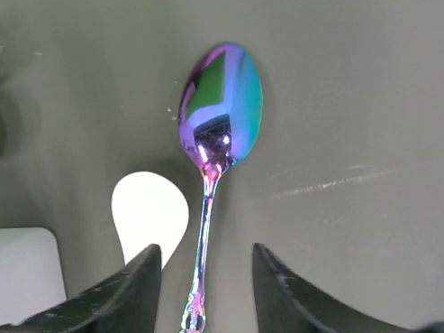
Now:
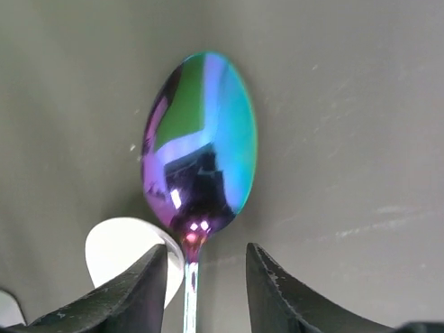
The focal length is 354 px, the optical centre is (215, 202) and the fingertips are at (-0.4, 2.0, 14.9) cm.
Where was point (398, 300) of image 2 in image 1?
[366, 246]
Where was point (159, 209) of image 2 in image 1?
[190, 157]
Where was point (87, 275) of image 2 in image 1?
[112, 222]
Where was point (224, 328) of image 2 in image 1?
[229, 265]
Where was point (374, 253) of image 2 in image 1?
[347, 202]
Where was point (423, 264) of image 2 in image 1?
[385, 214]
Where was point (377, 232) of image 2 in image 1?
[349, 185]
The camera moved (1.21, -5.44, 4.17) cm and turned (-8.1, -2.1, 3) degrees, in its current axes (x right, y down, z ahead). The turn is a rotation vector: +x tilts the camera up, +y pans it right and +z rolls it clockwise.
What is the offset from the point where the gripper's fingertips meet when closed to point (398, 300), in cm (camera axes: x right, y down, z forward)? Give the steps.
Same point in image 1: (366, 246)
Lens distortion: small
Without the rotation = (366, 246) rotated by (8.1, 2.1, -3) degrees = (381, 188)
Shift in y = 188 - 300 = -112 px
Pixels from centre = 188 - 202 = -14 px
Depth = (focal length × move down - pixels from centre × move ahead) / shift = (354 × (-5.44) - (-14) × 4.17) / (-112) = (-1925.76 - (-58.38)) / (-112) = -1867.38 / (-112) = 16.7 cm
Right of the camera ≈ 8.8 cm
Down from the camera ≈ 4.7 cm
From the fingertips = (right, down, depth) - fingertips = (8.8, 4.7, 16.7) - (-0.4, 2.0, 14.9) = (9.2, 2.7, 1.8) cm
Would the fingertips close on that exact spot? no
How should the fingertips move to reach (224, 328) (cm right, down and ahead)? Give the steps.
Same point in image 1: (229, 265)
Lens distortion: small
Without the rotation = (229, 265) rotated by (8.1, 2.1, -3) degrees = (244, 213)
Shift in y = 213 - 328 = -115 px
Pixels from centre = 213 - 202 = 11 px
Depth = (focal length × move down - pixels from centre × move ahead) / shift = (354 × (-5.44) - 11 × 4.17) / (-115) = (-1925.76 - 45.87) / (-115) = -1971.63 / (-115) = 17.1 cm
Right of the camera = (x - centre x) × depth / focal length = (224 - 215) × 17.1 / 354 = 0.4 cm
Down from the camera = (y - centre y) × depth / focal length = (328 - 202) × 17.1 / 354 = 6.1 cm
From the fingertips = (right, down, depth) - fingertips = (0.4, 6.1, 17.1) - (-0.4, 2.0, 14.9) = (0.8, 4.1, 2.2) cm
Would the fingertips close on that exact spot? no
